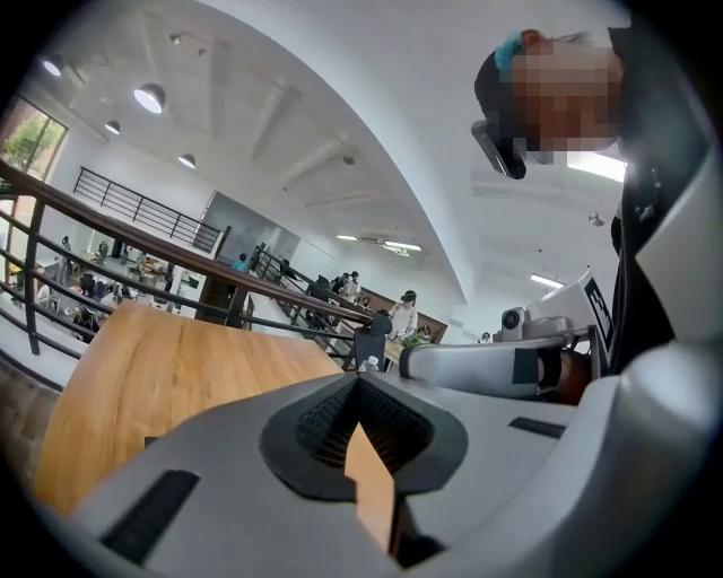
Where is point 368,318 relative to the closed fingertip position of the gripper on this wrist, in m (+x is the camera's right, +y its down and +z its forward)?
(0.063, 0.185, 1.286)

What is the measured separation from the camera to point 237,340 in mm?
616

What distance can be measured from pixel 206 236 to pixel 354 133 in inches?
244.10

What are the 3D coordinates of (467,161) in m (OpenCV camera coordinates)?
(1.548, -1.862, 1.888)

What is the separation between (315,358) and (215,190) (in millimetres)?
6611

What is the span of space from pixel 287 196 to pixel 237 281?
6.156m

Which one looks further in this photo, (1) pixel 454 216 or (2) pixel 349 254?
(2) pixel 349 254

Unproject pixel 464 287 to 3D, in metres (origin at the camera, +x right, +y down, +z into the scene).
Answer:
(2.165, -0.059, 3.212)

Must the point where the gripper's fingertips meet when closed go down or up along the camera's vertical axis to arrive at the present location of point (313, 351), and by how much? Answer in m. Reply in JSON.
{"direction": "down", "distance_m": 0.294}

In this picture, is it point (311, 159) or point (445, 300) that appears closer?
point (311, 159)

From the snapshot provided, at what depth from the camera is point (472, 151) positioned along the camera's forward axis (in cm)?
171.0

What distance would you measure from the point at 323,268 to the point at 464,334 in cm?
519.3

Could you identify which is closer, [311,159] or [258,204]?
[311,159]

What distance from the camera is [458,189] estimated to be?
1.936 m

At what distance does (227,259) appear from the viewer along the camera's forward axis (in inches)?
202.06

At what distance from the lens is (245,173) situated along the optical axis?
14.052 feet

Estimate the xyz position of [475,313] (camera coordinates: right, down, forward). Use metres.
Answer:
(3.034, 0.613, 4.001)

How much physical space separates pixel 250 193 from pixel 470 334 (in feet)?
25.948

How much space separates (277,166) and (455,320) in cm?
673.4

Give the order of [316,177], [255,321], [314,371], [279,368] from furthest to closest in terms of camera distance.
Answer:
[316,177] → [255,321] → [314,371] → [279,368]

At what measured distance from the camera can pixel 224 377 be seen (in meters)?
0.399

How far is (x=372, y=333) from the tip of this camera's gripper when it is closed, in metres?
1.287

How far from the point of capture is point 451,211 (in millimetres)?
1924

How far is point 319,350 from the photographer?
0.960m

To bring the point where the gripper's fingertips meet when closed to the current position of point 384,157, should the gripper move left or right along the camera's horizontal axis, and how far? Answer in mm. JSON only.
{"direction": "right", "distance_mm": 168}

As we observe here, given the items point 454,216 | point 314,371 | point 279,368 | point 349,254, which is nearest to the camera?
point 279,368

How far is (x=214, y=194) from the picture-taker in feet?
13.579
